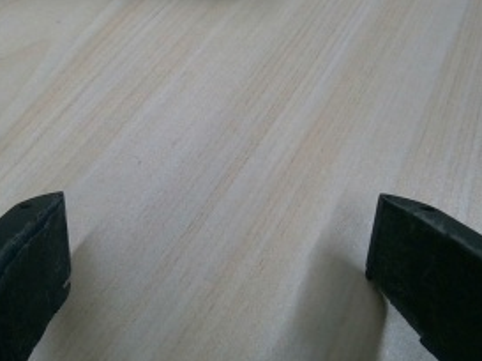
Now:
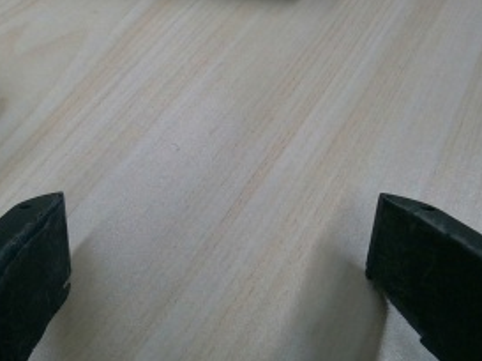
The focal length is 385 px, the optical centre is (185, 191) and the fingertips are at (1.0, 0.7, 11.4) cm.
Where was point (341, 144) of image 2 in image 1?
[305, 153]
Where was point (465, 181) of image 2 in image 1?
[428, 188]
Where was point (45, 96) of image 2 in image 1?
[4, 110]
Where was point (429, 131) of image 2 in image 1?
[394, 138]
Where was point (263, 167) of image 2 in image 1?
[226, 179]
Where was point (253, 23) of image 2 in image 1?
[218, 31]
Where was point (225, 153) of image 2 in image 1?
[187, 165]
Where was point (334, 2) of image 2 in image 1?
[301, 7]
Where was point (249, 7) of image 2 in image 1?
[216, 15]
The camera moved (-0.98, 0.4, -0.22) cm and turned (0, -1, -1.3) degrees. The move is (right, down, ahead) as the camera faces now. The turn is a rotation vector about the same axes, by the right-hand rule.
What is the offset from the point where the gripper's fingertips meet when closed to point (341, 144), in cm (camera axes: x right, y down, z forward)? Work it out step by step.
Same point in image 1: (305, 153)
Lens distortion: small
With the camera's turn undone = (305, 153) rotated by (0, 1, 1.3) degrees = (313, 156)
Disparity in x = 313 − 341 = -28 px
Pixels from centre = 313 − 185 = 128 px
Depth = (focal length × move right − pixels from centre × move ahead) / disparity = (385 × (-0.98) − 128 × (-0.22)) / (-28) = (-377.3 − (-28.16)) / (-28) = -349.14 / (-28) = 12.5 cm
Right of the camera = (x − centre x) × depth / focal length = (341 − 185) × 12.5 / 385 = 5.1 cm
Down from the camera = (y − centre y) × depth / focal length = (144 − 191) × 12.5 / 385 = -1.5 cm
Offset = (right, down, depth) − fingertips = (5.1, -1.5, 12.5) − (1.0, 0.7, 11.4) = (4.1, -2.2, 1.1) cm
Would closing now pinch that exact spot? no
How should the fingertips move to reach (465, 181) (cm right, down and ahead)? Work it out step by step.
Same point in image 1: (428, 188)
Lens distortion: small
With the camera's turn undone = (428, 188) rotated by (0, 1, 1.3) degrees = (438, 194)
Disparity in x = 438 − 465 = -27 px
Pixels from centre = 438 − 185 = 253 px
Depth = (focal length × move right − pixels from centre × move ahead) / disparity = (385 × (-0.98) − 253 × (-0.22)) / (-27) = (-377.3 − (-55.66)) / (-27) = -321.64 / (-27) = 11.9 cm
Right of the camera = (x − centre x) × depth / focal length = (465 − 185) × 11.9 / 385 = 8.7 cm
Down from the camera = (y − centre y) × depth / focal length = (181 − 191) × 11.9 / 385 = -0.3 cm
Offset = (right, down, depth) − fingertips = (8.7, -0.3, 11.9) − (1.0, 0.7, 11.4) = (7.7, -1.0, 0.5) cm
Would closing now pinch that exact spot? no
